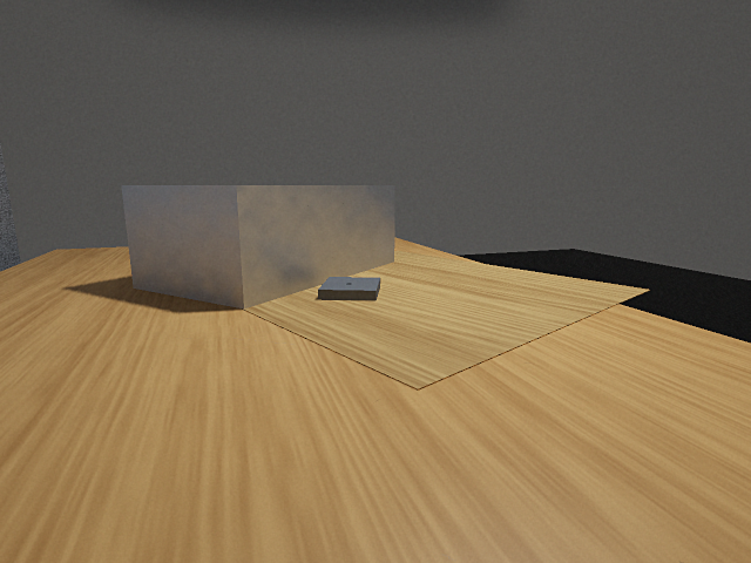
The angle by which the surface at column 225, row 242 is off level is 90°.
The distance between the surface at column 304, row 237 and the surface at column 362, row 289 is 10 centimetres.
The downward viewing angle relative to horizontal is 12°.
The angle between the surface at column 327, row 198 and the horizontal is 90°.
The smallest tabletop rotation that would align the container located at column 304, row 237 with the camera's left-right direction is 60°.
